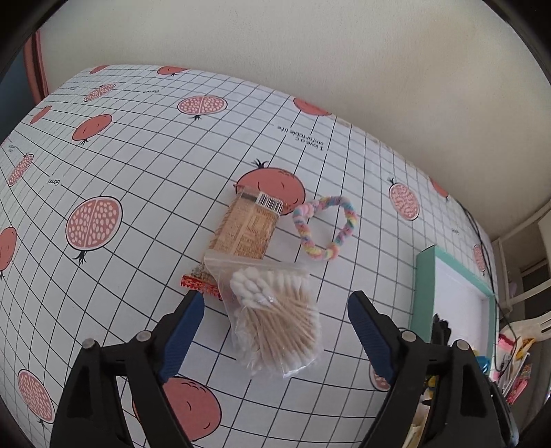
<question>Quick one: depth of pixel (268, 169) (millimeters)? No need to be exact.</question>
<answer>223 millimeters.</answer>
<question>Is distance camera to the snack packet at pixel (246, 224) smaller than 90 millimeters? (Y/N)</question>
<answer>N.</answer>
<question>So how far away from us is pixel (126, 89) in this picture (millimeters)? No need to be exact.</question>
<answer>243 millimeters.</answer>
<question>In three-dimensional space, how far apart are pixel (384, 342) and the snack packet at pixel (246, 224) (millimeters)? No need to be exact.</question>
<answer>122 millimeters.</answer>
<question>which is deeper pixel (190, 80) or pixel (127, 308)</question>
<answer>Pixel (190, 80).</answer>
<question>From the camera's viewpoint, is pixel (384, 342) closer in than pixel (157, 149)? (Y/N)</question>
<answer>Y.</answer>
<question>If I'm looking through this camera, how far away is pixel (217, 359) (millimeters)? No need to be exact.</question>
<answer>134 millimeters.</answer>
